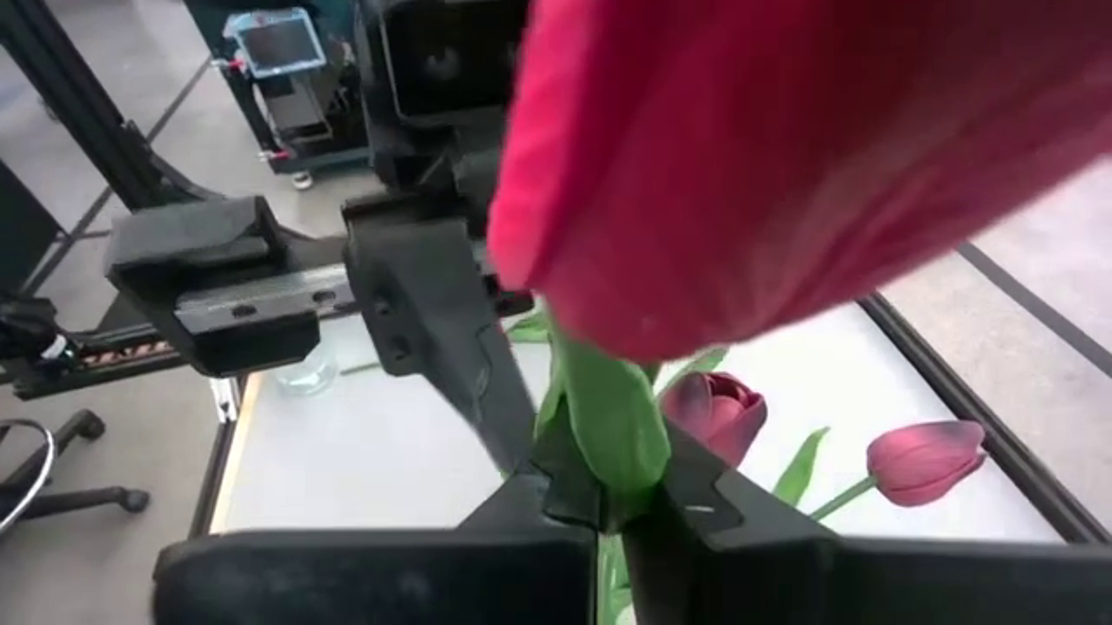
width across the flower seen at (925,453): 0.03 m.
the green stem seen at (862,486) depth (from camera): 0.25 m.
